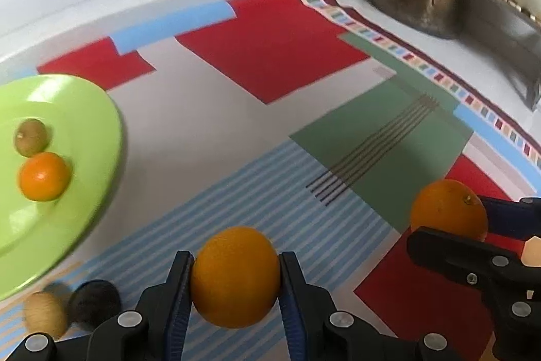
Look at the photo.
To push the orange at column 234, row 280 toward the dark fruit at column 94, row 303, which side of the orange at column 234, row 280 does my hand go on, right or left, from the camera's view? right
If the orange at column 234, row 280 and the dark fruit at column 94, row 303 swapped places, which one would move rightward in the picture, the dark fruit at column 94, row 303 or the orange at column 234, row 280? the dark fruit
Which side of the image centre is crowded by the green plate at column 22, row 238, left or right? left
